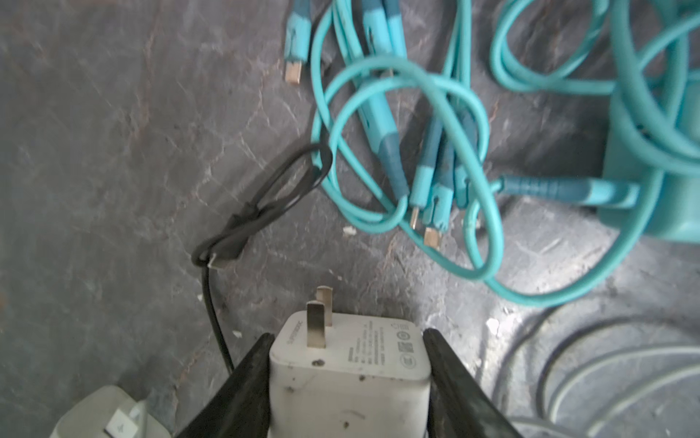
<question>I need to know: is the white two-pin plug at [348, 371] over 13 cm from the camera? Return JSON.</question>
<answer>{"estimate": false}</answer>
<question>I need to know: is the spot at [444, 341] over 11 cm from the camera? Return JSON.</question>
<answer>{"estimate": false}</answer>
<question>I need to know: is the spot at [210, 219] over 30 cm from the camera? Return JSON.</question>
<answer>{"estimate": false}</answer>
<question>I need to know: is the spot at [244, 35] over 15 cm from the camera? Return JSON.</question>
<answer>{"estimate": false}</answer>
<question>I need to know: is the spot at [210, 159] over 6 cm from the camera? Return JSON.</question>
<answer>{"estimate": true}</answer>
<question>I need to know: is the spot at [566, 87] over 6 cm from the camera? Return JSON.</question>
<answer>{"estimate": true}</answer>
